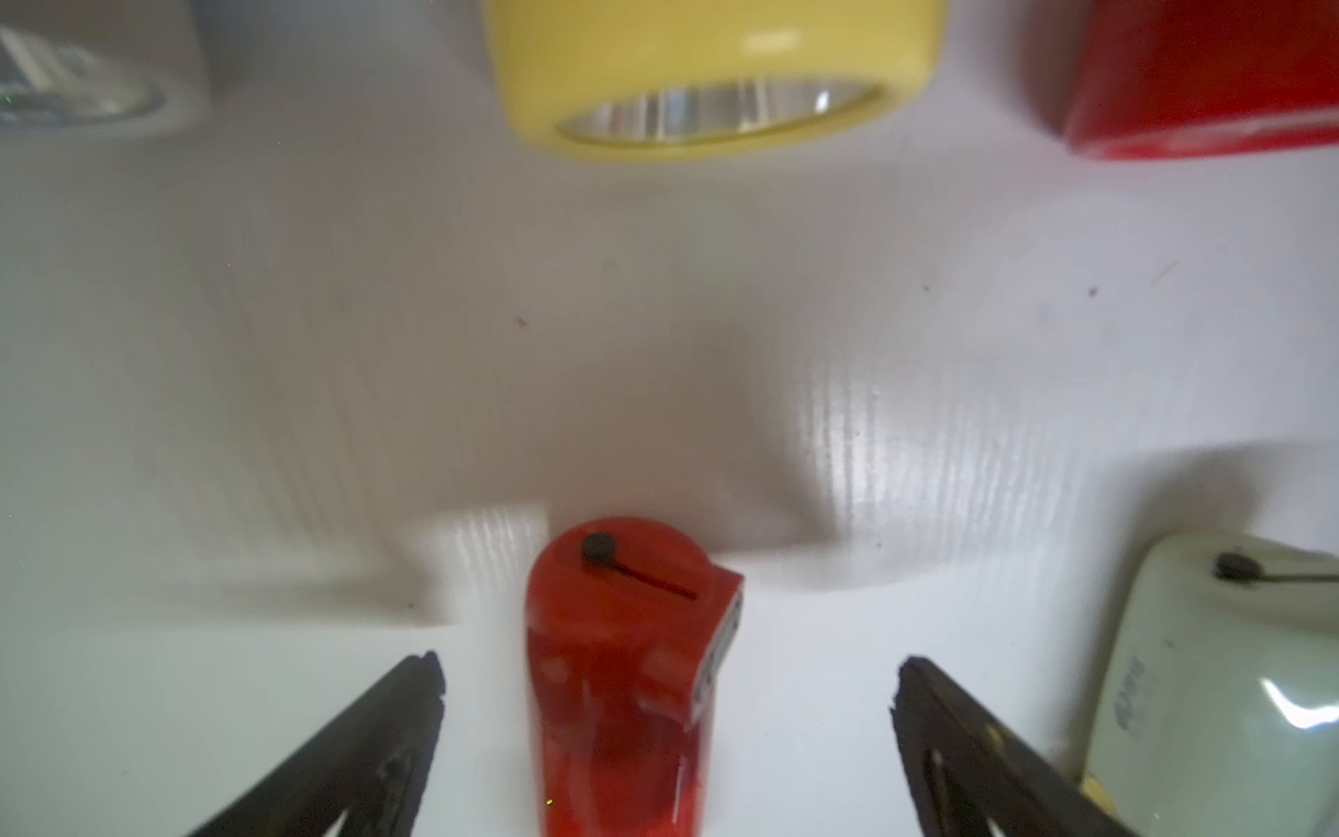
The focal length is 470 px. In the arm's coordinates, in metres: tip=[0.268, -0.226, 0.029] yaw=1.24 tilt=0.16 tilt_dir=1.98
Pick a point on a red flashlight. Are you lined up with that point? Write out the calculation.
Red flashlight: at (630, 600)
Where the gripper would land: (668, 682)
Error right in the picture ≈ -0.007 m
Error up in the picture ≈ 0.022 m
Picture right, in the arm's axes = (cos(yaw), sin(yaw)) = (cos(1.24), sin(1.24)) = (0.325, 0.946)
Picture up, in the arm's axes = (-sin(yaw), cos(yaw)) = (-0.946, 0.325)
Move = error right × picture right + error up × picture up = -0.007 × (0.325, 0.946) + 0.022 × (-0.946, 0.325) = (-0.023, 0.001) m
Goal = tip + move = (0.268, -0.226) + (-0.023, 0.001) = (0.245, -0.225) m
Distance to move = √((-0.023)² + 0.001²) = 0.023 m
Lined up (within 0.02 m)? 0.023 ≥ 0.02, so no
